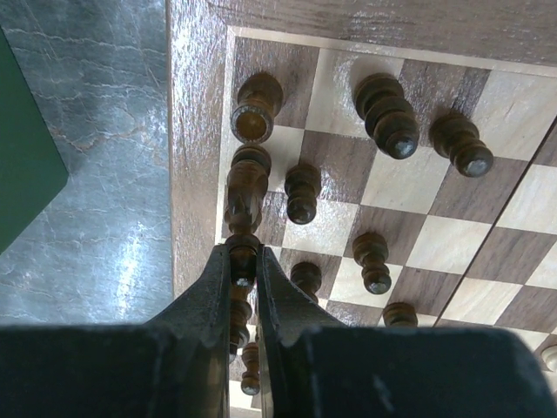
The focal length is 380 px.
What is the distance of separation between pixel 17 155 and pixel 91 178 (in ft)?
0.132

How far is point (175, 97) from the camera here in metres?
0.145

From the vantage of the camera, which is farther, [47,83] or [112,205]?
[112,205]

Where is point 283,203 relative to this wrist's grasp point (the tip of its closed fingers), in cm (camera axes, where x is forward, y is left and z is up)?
(2.0, -1.5, 2.0)

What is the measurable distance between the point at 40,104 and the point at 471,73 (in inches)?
7.35

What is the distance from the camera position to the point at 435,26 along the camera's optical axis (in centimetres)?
12.6

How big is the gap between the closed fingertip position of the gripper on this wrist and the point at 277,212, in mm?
31

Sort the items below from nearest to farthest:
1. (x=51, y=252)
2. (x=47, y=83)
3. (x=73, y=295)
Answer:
(x=47, y=83) < (x=51, y=252) < (x=73, y=295)

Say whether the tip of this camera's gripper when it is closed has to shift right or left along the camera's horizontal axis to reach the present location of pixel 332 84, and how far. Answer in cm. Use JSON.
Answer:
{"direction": "right", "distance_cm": 3.3}

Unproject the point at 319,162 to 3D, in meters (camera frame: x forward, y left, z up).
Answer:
(0.156, -0.017, 0.019)

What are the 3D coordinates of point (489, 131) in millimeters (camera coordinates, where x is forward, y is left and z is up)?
(145, -78, 29)

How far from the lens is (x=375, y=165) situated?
0.512ft

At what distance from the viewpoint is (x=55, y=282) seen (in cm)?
24.4

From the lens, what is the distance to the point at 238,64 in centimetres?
13.6

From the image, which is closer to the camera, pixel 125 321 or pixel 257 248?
pixel 257 248

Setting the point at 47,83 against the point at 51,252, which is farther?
the point at 51,252

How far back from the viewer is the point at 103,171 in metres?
0.193

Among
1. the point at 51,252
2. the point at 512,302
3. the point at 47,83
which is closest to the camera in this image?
the point at 47,83

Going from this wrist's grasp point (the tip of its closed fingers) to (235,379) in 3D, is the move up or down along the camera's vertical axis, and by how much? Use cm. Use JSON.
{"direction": "down", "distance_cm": 9.5}

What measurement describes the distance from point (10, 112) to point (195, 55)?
9.2 cm

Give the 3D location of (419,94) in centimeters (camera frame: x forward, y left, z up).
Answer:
(13.9, -5.1, 4.1)

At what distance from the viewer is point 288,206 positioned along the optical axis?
0.141 metres

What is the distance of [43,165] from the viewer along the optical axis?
17.6 cm

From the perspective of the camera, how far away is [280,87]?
0.453ft

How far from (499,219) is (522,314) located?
0.215 ft

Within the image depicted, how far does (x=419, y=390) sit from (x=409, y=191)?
139 millimetres

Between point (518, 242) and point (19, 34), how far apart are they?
0.239m
